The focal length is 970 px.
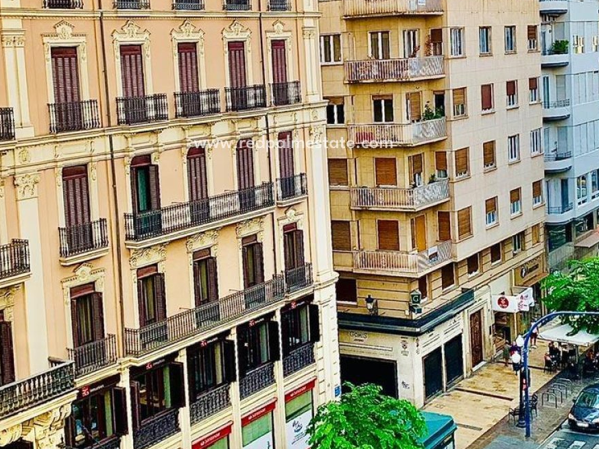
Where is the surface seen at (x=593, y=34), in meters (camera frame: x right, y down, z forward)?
(19.23, -12.41, 62.87)

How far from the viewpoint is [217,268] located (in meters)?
35.0

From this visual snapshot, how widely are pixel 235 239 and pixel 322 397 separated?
8532mm

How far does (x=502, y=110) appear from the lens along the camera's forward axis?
5223 cm

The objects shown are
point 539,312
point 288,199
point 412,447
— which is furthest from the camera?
point 539,312

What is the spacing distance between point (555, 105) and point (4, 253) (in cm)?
4077

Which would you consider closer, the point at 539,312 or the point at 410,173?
the point at 410,173

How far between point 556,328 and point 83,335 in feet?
91.7

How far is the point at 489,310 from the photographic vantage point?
173ft

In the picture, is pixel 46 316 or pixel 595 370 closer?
pixel 46 316

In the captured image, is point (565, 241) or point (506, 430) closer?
point (506, 430)

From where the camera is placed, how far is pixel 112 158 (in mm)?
30445

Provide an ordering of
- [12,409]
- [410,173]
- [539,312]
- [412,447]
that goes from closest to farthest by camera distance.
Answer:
[12,409]
[412,447]
[410,173]
[539,312]

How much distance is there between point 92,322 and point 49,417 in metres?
3.41

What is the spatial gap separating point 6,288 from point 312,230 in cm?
1516

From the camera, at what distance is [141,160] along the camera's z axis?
31.6 meters

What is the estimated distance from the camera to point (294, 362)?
38.5m

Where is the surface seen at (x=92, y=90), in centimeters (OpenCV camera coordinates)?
(-638, -414, 2968)

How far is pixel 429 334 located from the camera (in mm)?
46084

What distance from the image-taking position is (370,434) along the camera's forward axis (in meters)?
31.5

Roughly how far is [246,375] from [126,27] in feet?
44.1

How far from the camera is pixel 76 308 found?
97.4 ft

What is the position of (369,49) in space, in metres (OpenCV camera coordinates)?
(3.31, -8.29, 45.46)
